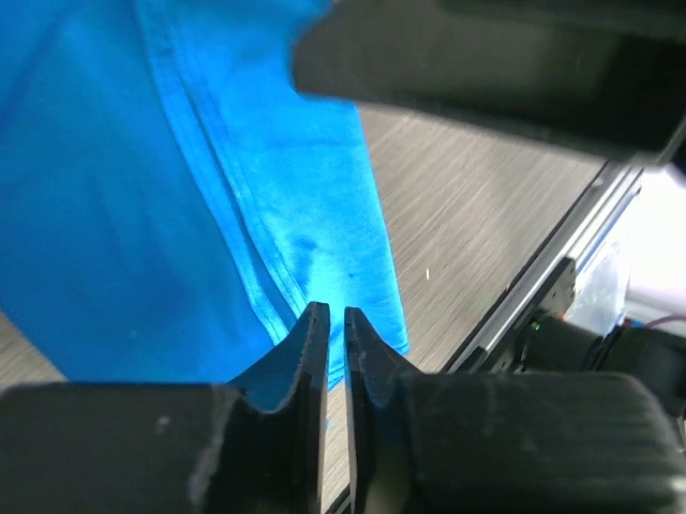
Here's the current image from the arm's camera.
* **fingertip-to-napkin at x=162, y=193 distance (cm):** 8
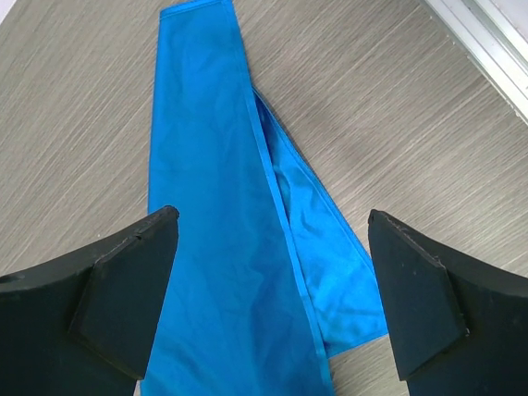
* **fingertip-to-pale rail at x=480, y=17 distance (cm):** 29
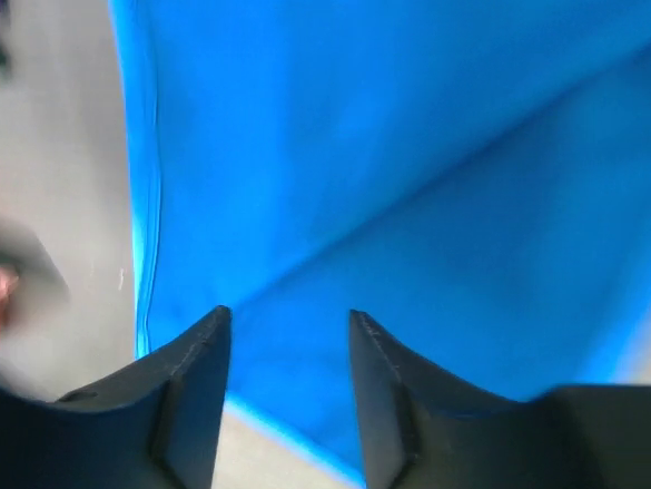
* **fingertip-to-napkin at x=384, y=167 distance (cm):** 7
